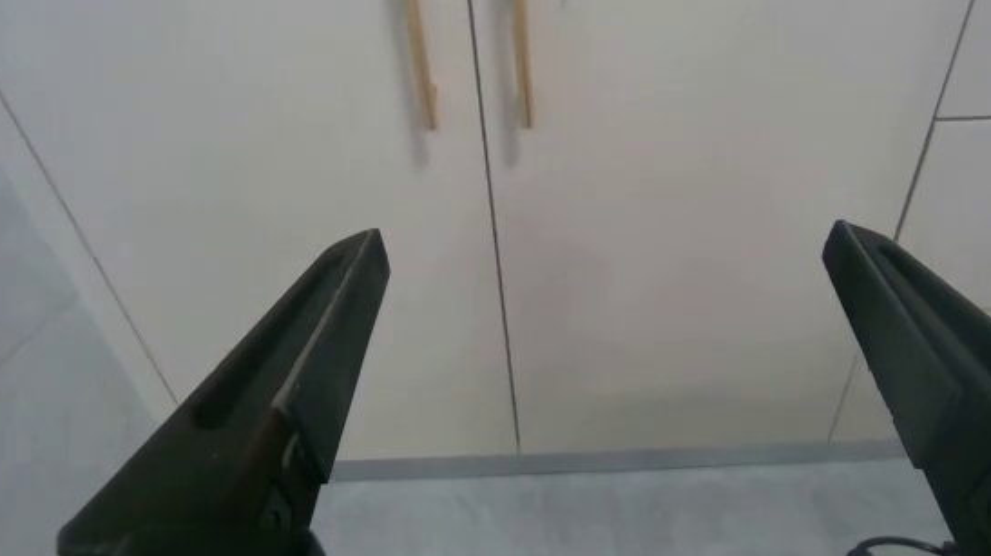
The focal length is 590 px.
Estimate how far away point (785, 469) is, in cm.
85.1
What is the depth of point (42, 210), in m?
0.542
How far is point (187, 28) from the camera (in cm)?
45.5
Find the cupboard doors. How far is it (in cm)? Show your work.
Pixel: (350, 210)
Endpoints: (64, 202), (486, 190)
Apparent span = √((486 − 64)² + (202 − 190)²) = 422 px
Physical span ≈ 38.7 cm
Depth = focal length × physical span / apparent span = 590 × 38.7 / 422 = 54.1 cm
